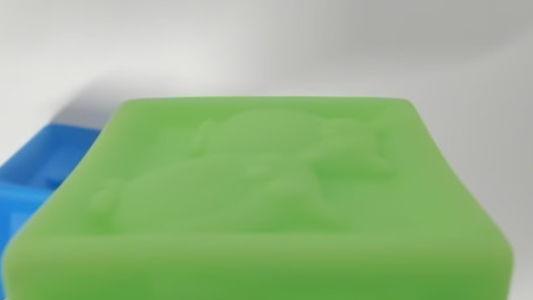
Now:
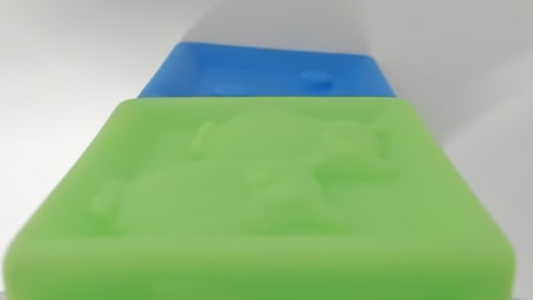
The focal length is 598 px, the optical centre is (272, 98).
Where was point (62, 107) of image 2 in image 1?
out of view
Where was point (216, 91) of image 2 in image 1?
[48, 178]
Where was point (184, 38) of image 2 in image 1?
[51, 123]
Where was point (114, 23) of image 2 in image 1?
out of view
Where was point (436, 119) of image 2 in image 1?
hidden
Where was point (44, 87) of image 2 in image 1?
out of view
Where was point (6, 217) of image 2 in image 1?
out of view
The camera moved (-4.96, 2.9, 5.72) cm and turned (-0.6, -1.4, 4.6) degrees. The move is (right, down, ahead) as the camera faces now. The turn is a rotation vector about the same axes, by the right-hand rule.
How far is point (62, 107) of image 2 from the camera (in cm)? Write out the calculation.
Match in image 1: out of view, so can't triangulate
Estimated depth ~ 16.9 cm
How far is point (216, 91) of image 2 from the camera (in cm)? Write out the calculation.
Match in image 1: (48, 178)
Lens distortion: small
Without the rotation = (48, 178) rotated by (0.6, 1.4, -4.6) degrees = (72, 188)
Disparity in x = 72 - 216 = -144 px
Pixels from centre = 72 - 272 = -200 px
Depth = (focal length * move right - pixels from centre * move ahead) / disparity = (598 * (-4.96) - (-200) * 5.72) / (-144) = (-2966.08 - (-1144)) / (-144) = -1822.08 / (-144) = 12.7 cm
